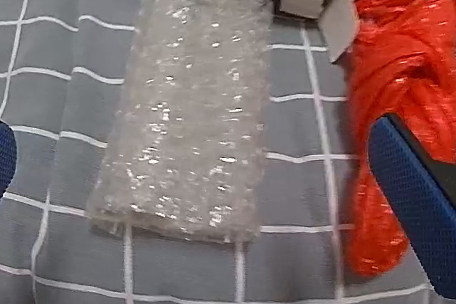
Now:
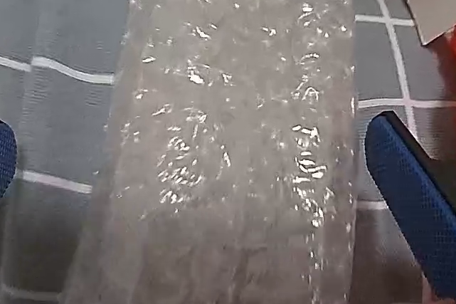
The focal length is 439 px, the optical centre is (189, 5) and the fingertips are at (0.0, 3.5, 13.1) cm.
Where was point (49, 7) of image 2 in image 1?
[81, 43]
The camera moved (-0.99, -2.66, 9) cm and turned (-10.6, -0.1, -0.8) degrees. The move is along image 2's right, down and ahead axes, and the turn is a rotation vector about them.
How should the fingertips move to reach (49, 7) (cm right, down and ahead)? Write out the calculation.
In image 1: (81, 43)
Lens distortion: small
Without the rotation = (81, 43) rotated by (10.6, 0.1, 0.8) degrees = (82, -40)
Disparity in y = -40 - 7 = -47 px
Pixels from centre = -40 - 5 = -45 px
Depth = (focal length * move down - pixels from centre * move ahead) / disparity = (439 * (-2.66) - (-45) * 9) / (-47) = (-1167.74 - (-405)) / (-47) = -762.74 / (-47) = 16.2 cm
Right of the camera ~ -5.4 cm
Down from the camera ~ 0.1 cm
Offset = (right, down, depth) - fingertips = (-5.4, 0.1, 16.2) - (0.0, 3.5, 13.1) = (-5.4, -3.4, 3.1) cm
Would closing now pinch that exact spot? no
